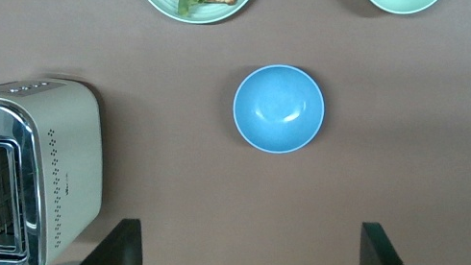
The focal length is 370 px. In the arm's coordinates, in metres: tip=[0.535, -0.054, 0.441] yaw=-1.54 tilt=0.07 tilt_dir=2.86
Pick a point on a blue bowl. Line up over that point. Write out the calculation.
Blue bowl: at (279, 109)
Going straight down, the gripper lands at: (274, 98)
Error right in the picture ≈ 0.006 m
Error up in the picture ≈ -0.019 m
Picture right, in the arm's axes = (cos(yaw), sin(yaw)) = (cos(-1.54), sin(-1.54)) = (0.031, -1.000)
Picture up, in the arm's axes = (-sin(yaw), cos(yaw)) = (1.000, 0.031)
Move = error right × picture right + error up × picture up = 0.006 × (0.031, -1.000) + (-0.019) × (1.000, 0.031) = (-0.019, -0.007) m
Target = tip + move = (0.535, -0.054) + (-0.019, -0.007) = (0.516, -0.061) m
Length of the move = √((-0.019)² + (-0.007)²) = 0.02025 m
Already lined up (within 0.02 m)? 0.02025 ≥ 0.02, so no
